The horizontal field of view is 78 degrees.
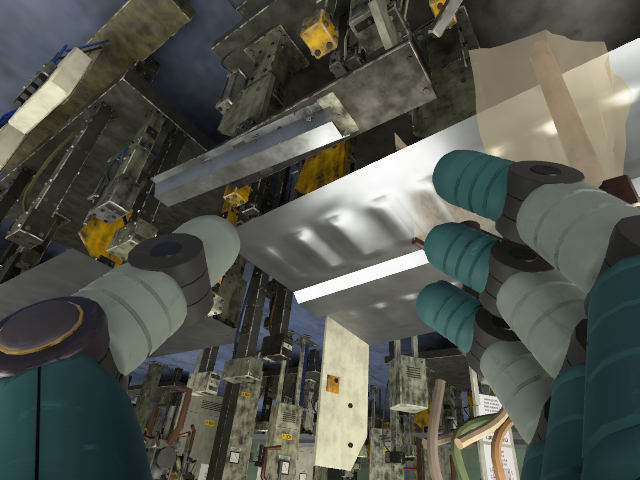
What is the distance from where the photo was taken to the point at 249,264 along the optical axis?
2881mm

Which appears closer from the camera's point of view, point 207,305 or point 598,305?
point 598,305

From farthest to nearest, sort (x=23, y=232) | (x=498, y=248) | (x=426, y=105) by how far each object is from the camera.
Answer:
(x=23, y=232) > (x=426, y=105) > (x=498, y=248)

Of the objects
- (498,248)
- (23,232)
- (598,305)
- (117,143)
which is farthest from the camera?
(117,143)

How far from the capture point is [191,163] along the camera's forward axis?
3.325 ft

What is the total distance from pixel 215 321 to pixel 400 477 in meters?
4.195

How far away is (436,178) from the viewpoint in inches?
6.92

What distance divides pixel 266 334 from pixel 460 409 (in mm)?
2187

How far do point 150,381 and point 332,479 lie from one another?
15.330ft

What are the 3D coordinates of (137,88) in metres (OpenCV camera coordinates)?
(-0.654, -0.543, 1.409)

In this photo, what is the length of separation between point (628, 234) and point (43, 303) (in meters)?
0.174

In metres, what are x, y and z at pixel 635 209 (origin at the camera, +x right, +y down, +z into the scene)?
(0.093, -0.009, 0.116)

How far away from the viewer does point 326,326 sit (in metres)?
2.050

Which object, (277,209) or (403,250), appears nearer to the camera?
(277,209)

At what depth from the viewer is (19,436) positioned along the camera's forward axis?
0.294 ft

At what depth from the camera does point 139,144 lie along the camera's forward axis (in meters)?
1.352

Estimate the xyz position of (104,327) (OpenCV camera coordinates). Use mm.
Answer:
(-70, 28, 127)

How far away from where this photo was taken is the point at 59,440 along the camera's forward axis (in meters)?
0.089

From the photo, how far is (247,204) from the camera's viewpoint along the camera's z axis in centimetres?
114.1

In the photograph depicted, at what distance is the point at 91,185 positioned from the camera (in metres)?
1.876

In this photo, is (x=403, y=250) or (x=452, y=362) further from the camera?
(x=452, y=362)

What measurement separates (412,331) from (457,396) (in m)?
3.171

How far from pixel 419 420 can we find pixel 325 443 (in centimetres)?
203.5
